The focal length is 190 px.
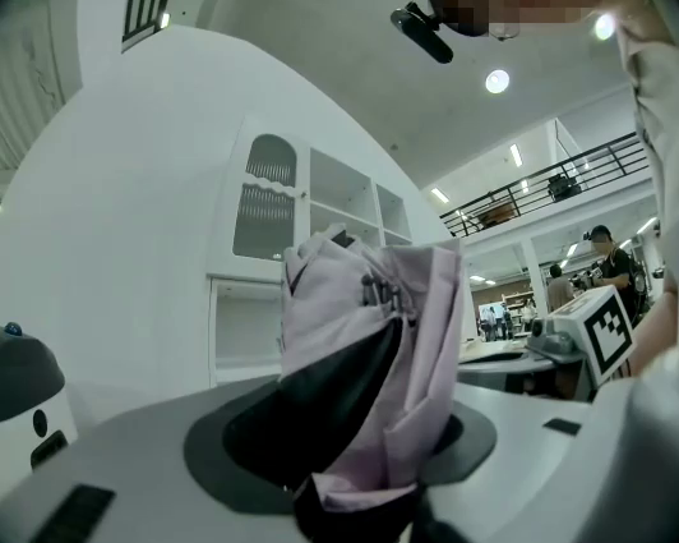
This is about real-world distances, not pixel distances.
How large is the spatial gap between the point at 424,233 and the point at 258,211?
163.8 cm

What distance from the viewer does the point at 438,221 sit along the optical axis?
220.6 cm

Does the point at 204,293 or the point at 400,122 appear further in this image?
the point at 400,122

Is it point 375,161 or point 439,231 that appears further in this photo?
point 439,231

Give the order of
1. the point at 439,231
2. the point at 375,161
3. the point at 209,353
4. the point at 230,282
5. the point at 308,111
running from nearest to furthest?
the point at 209,353
the point at 230,282
the point at 308,111
the point at 375,161
the point at 439,231

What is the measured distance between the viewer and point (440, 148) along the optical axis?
432.0 cm

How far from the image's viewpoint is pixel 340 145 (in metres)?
1.365

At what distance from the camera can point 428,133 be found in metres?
4.072

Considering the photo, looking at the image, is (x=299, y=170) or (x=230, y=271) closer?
(x=230, y=271)

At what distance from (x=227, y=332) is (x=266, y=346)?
15.2cm

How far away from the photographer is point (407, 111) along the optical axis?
3.660 m

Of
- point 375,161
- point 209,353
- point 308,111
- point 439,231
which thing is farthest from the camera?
point 439,231

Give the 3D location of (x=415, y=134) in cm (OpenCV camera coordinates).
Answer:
(194.0, -352.2, 418.3)

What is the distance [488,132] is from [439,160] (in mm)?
1486

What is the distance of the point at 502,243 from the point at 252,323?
15.110 feet

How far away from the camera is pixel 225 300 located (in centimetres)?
64.0

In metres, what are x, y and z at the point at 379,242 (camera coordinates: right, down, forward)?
(0.193, -0.141, 0.908)

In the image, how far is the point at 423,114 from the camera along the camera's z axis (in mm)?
3658

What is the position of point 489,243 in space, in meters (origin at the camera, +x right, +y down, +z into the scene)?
(3.214, -0.616, 3.516)

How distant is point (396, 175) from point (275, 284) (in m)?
1.844

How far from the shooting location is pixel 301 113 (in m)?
1.216

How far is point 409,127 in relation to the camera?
4.027 m

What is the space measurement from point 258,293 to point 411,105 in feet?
17.140
